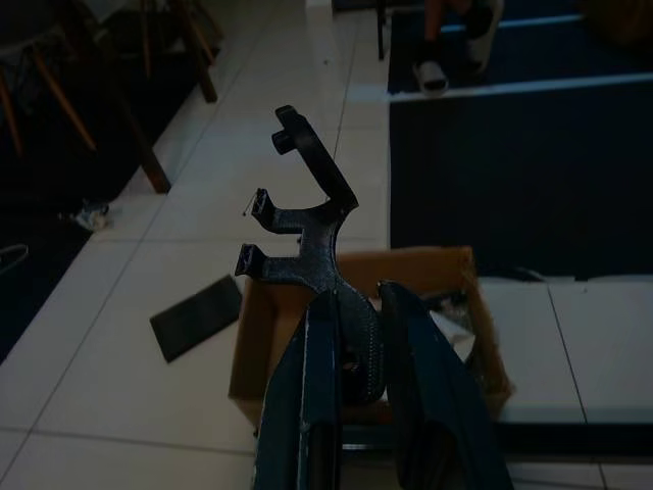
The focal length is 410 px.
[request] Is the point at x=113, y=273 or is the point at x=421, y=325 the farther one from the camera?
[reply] point at x=113, y=273
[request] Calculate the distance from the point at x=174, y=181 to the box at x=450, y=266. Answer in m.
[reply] 0.962
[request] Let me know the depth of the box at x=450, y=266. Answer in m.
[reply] 0.827
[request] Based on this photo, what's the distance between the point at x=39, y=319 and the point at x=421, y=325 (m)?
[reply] 1.268
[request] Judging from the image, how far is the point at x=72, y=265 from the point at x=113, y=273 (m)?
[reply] 0.145
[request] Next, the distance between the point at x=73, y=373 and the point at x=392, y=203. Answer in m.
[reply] 0.895
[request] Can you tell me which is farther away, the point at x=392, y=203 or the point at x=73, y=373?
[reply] point at x=392, y=203
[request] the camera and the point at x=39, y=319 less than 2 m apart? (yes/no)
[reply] yes
